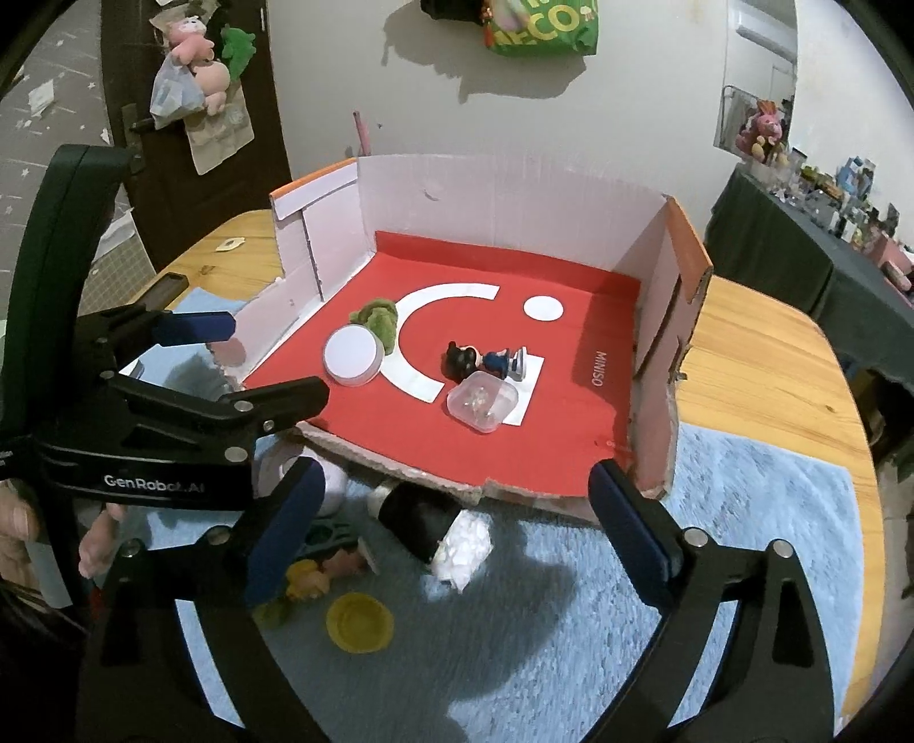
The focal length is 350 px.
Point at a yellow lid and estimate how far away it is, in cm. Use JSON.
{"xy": [360, 623], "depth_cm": 12.3}
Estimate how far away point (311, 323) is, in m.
0.28
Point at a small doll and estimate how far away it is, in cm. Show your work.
Position in the image: (461, 359)
Endpoints: (444, 361), (525, 367)
Apparent size = √((525 - 444)² + (367 - 361)²) = 81 px
Real size ≈ 5.2 cm
Depth = focal length · real size / apparent size = 350 · 5.2 / 81 = 22.5 cm
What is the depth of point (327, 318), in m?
0.28
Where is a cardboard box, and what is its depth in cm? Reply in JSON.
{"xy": [417, 230], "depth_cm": 31.7}
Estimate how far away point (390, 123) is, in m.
1.11
